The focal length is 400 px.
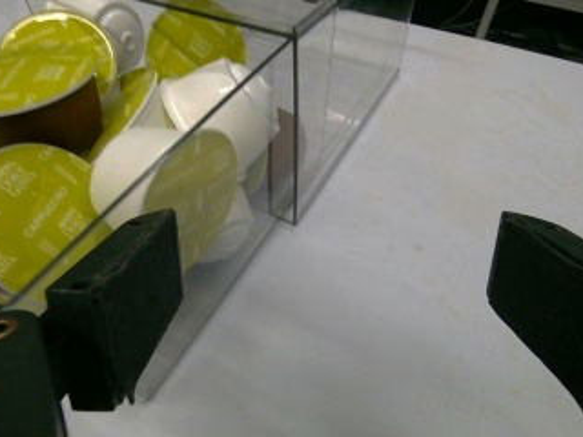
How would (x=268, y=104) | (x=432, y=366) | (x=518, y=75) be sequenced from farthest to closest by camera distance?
1. (x=518, y=75)
2. (x=432, y=366)
3. (x=268, y=104)

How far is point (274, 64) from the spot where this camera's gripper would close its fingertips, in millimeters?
73

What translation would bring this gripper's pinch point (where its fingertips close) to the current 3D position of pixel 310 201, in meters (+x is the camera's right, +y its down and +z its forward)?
(0.000, -0.017, 0.124)

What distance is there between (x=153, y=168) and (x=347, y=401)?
12.4 cm

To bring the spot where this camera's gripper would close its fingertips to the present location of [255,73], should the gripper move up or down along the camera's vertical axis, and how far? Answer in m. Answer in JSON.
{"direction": "up", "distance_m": 0.057}

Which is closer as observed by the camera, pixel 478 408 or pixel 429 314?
pixel 478 408

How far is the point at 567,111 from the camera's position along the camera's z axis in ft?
0.982

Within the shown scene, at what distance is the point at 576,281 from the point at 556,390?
0.453 feet

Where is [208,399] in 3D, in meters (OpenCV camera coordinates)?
(-0.035, 0.076, 0.167)

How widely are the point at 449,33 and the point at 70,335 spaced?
16.41 inches

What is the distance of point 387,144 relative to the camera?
272mm

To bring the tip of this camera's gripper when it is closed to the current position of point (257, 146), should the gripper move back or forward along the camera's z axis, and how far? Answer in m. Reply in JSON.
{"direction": "forward", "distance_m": 0.053}

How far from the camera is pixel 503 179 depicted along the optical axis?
252 mm

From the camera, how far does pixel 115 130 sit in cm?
14.7

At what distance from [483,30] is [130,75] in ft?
5.043

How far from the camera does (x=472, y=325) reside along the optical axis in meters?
0.188

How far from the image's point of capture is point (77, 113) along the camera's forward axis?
0.144 m

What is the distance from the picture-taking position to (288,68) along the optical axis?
0.150 metres

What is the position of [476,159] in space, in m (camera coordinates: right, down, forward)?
(0.125, -0.040, 0.263)

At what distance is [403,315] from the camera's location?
7.54 inches

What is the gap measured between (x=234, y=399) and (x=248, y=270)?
6.4 centimetres

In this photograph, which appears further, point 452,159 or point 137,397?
point 452,159

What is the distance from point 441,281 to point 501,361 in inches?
1.80

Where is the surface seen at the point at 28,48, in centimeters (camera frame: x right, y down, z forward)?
(-10.1, -6.6, 15.4)

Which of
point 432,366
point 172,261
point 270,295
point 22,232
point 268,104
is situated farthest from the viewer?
point 270,295

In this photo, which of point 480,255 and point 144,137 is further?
point 480,255

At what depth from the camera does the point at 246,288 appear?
0.201m
